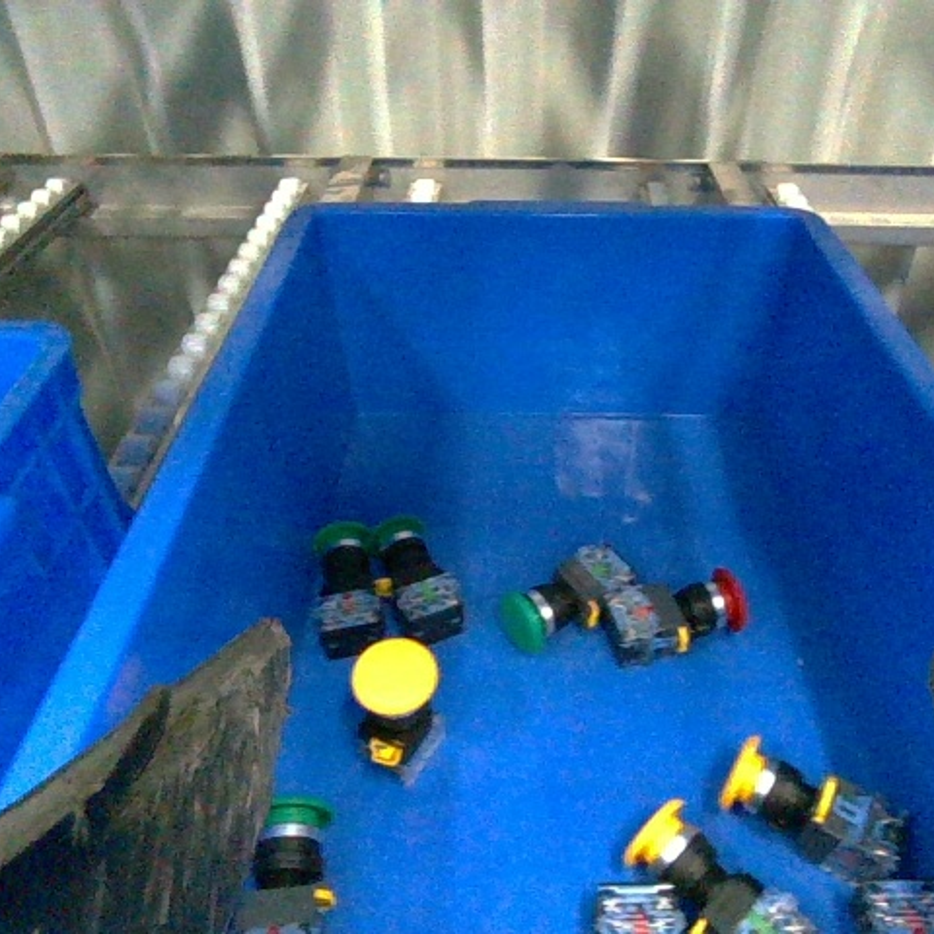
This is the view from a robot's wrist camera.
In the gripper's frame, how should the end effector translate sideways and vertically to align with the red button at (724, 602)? 10.7 centimetres to the right / 22.1 centimetres down
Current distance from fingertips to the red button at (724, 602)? approx 37.3 centimetres
